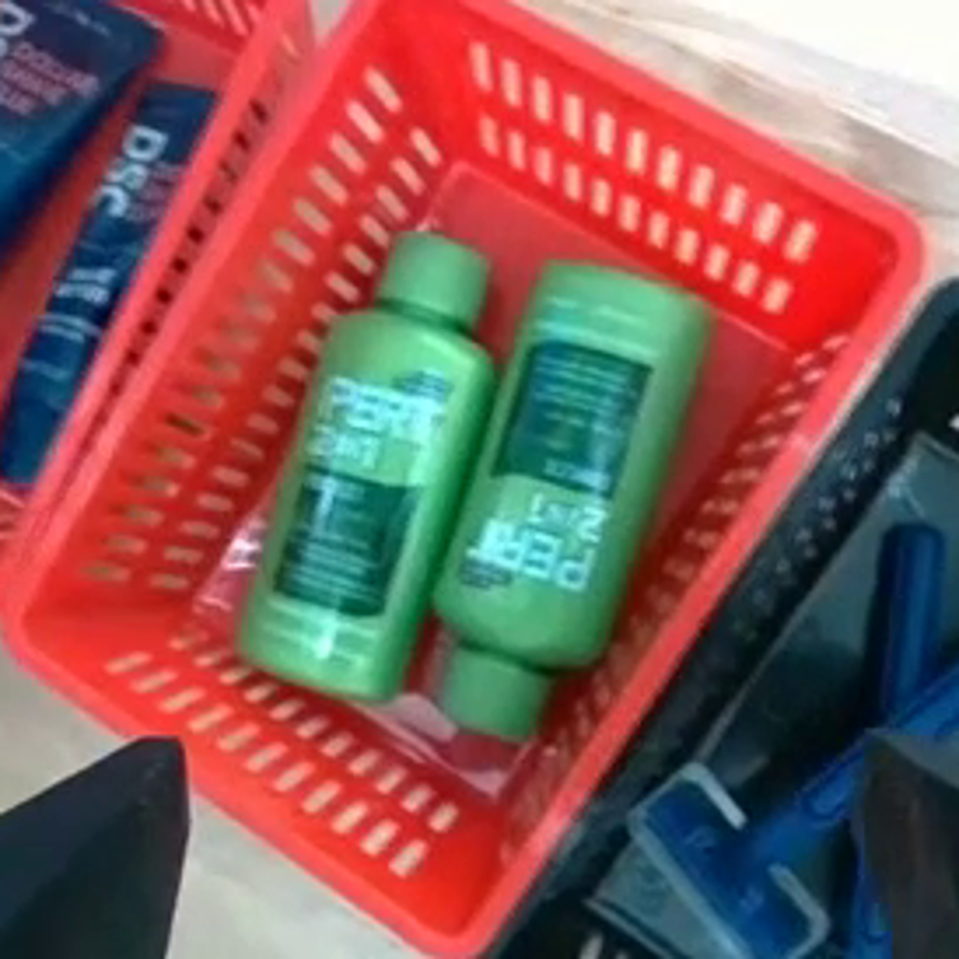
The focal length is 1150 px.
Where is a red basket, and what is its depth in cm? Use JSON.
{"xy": [470, 131], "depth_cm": 24.7}
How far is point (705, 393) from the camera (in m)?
0.25
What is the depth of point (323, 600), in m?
0.24
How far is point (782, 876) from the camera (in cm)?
23.6
